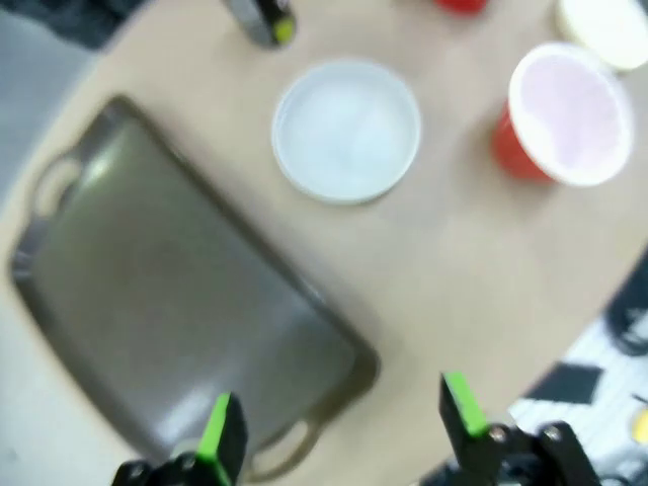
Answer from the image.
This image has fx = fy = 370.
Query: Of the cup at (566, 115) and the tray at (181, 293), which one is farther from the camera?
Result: the tray
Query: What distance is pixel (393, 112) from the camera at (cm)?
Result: ~28.8 centimeters
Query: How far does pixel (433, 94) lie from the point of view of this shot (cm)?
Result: ~30.6 centimeters
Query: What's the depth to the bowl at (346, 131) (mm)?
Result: ~292 millimeters
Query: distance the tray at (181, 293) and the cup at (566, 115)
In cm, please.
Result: ~34.6 centimeters
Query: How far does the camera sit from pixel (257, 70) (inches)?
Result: ~12.5 inches
